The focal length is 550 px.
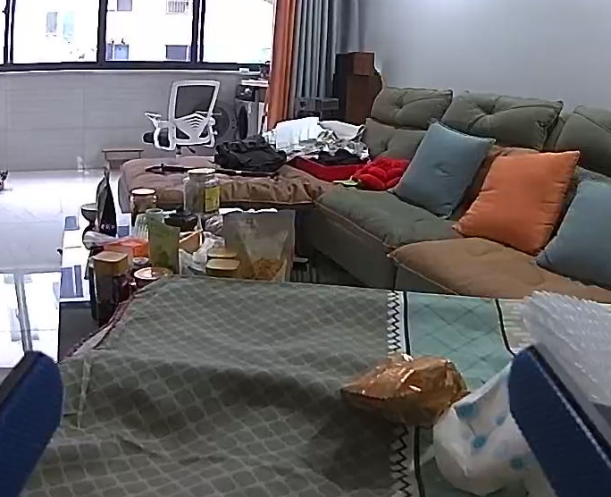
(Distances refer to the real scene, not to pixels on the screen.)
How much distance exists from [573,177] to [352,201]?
92.0 cm

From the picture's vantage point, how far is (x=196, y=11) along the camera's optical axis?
4692 millimetres

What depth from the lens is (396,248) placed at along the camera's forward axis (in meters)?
1.853

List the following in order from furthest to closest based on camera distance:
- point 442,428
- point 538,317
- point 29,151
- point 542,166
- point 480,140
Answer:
point 29,151 → point 480,140 → point 542,166 → point 442,428 → point 538,317

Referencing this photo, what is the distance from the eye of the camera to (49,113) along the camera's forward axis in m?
4.305

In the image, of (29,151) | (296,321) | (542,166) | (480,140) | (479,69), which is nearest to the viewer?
(296,321)

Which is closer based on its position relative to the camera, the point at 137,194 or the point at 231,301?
the point at 231,301

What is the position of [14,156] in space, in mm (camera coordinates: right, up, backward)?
(-2519, 748, -4243)

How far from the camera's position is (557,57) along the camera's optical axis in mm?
2133

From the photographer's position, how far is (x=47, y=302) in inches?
82.58

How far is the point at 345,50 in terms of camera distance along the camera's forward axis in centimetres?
382.6

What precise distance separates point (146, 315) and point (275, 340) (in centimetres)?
11.2

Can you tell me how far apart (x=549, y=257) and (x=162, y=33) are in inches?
165.25

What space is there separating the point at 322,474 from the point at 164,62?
4942mm

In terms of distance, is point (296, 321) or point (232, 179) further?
point (232, 179)

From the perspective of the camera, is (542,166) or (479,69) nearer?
(542,166)

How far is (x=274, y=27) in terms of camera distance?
3.728 m

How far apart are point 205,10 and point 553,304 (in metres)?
5.099

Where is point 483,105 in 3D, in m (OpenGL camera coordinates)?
(0.825, 0.643, -2.380)

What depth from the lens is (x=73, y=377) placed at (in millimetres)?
310

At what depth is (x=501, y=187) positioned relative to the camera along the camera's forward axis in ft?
6.367

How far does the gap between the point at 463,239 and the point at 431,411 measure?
1.689 meters

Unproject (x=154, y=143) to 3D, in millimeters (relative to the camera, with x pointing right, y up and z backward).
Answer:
(-1171, 805, -4112)
